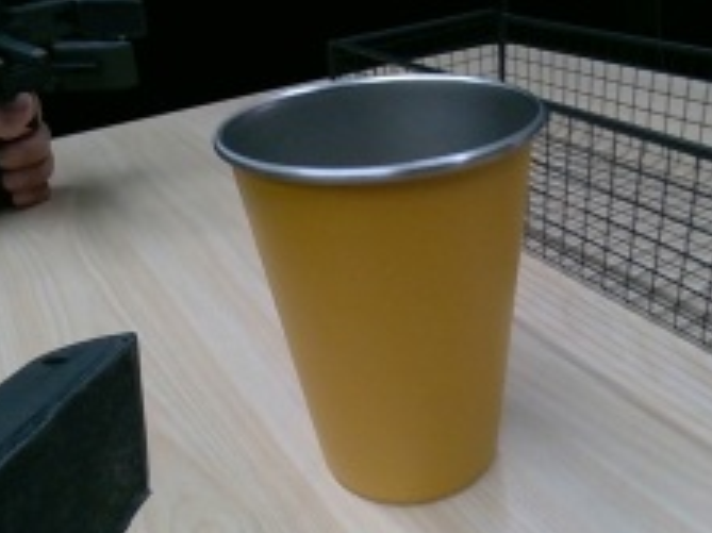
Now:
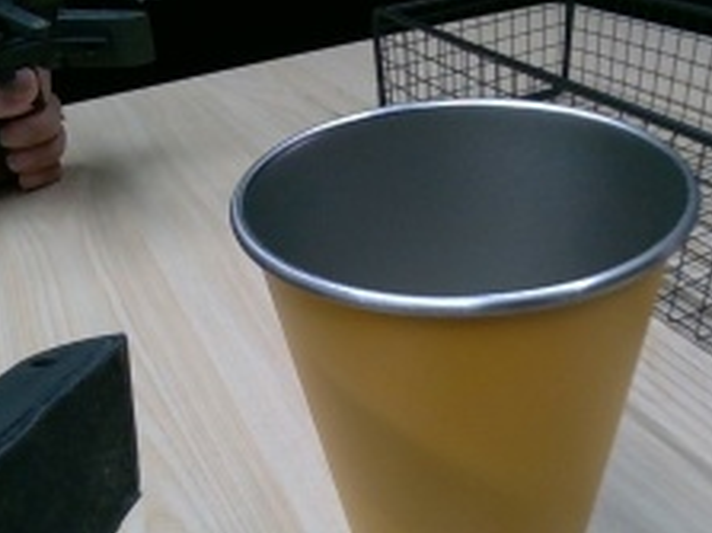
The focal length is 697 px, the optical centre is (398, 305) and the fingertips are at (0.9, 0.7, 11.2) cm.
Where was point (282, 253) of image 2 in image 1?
[249, 154]
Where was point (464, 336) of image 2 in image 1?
[385, 201]
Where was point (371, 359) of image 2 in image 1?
[319, 228]
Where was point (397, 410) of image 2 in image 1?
[342, 271]
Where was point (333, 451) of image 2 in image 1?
[296, 332]
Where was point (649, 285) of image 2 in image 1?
[519, 165]
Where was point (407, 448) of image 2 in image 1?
[352, 310]
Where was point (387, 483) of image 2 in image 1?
[338, 347]
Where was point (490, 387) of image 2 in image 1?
[408, 244]
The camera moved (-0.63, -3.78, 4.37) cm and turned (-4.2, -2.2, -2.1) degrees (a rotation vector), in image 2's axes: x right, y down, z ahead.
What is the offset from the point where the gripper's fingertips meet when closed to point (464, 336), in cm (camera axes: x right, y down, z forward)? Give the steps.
In image 1: (385, 201)
Lens distortion: small
Corrected for the turn = (385, 201) rotated by (4.2, 2.2, 2.1) degrees = (417, 148)
Parallax in y = 148 − 336 = -188 px
Pixels from centre = 148 − 305 = -157 px
Depth = (focal length × move down − pixels from centre × move ahead) ÷ parallax = (697 × (-3.78) − (-157) × 4.37) ÷ (-188) = (-2634.66 − (-686.09)) ÷ (-188) = -1948.57 ÷ (-188) = 10.4 cm
Right of the camera = (x − centre x) × depth ÷ focal length = (464 − 398) × 10.4 ÷ 697 = 1.0 cm
Down from the camera = (y − centre y) × depth ÷ focal length = (336 − 305) × 10.4 ÷ 697 = 0.5 cm
From the fingertips = (right, down, depth) − fingertips = (1.0, 0.5, 10.4) − (0.9, 0.7, 11.2) = (0.1, -0.2, -0.8) cm
If I closed now, would that point be between the fingertips? yes
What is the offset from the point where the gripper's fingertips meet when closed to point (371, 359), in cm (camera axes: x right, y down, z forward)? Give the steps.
In image 1: (319, 228)
Lens distortion: small
Corrected for the turn = (319, 228) rotated by (4.2, 2.2, 2.1) degrees = (349, 174)
Parallax in y = 174 − 359 = -185 px
Pixels from centre = 174 − 305 = -131 px
Depth = (focal length × move down − pixels from centre × move ahead) ÷ parallax = (697 × (-3.78) − (-131) × 4.37) ÷ (-185) = (-2634.66 − (-572.47)) ÷ (-185) = -2062.19 ÷ (-185) = 11.1 cm
Right of the camera = (x − centre x) × depth ÷ focal length = (371 − 398) × 11.1 ÷ 697 = -0.4 cm
Down from the camera = (y − centre y) × depth ÷ focal length = (359 − 305) × 11.1 ÷ 697 = 0.9 cm
From the fingertips = (right, down, depth) − fingertips = (-0.4, 0.9, 11.1) − (0.9, 0.7, 11.2) = (-1.3, 0.2, -0.1) cm
If I closed now, would that point be between the fingertips? yes
